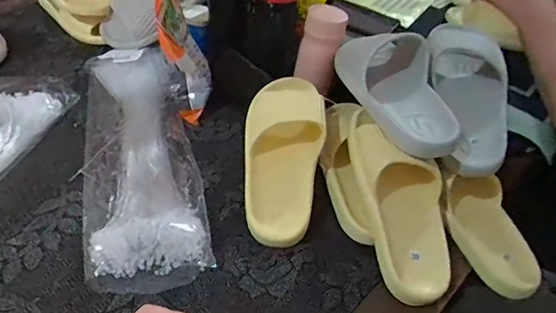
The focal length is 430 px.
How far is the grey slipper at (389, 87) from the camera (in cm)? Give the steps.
Edge pixels: (374, 35), (422, 158)
Actual span parallel to the image plane: about 16.9 cm
Span in pixels = sqrt((422 - 374)^2 + (158 - 35)^2) = 132 px
Depth = focal length * actual span / span in pixels = 430 * 16.9 / 132 = 55.1 cm
